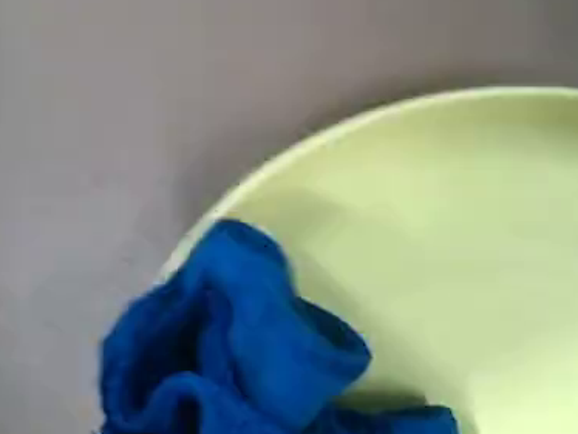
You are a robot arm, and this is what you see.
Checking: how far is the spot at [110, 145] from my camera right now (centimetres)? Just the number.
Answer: 15.4
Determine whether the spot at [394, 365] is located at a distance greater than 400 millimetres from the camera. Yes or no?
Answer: No
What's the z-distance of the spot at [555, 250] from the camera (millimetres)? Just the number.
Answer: 149
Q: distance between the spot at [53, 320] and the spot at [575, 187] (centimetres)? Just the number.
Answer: 14.1
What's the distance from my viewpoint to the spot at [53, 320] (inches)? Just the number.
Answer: 6.5
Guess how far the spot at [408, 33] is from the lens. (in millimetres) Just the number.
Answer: 143
